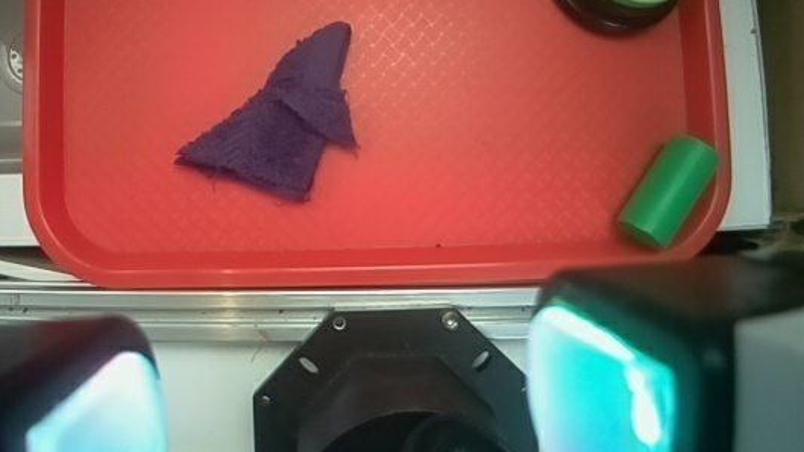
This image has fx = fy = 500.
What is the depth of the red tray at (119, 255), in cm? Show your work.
Physical span ≈ 41.2 cm
Edge pixels: (25, 44), (719, 44)
Span in the image = 719 - 25 = 694 px
Distance from the camera = focal length · physical span / span in the image = 500 · 41.2 / 694 = 29.7 cm
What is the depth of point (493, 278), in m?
0.280
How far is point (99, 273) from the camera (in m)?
0.273
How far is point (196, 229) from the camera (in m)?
0.284
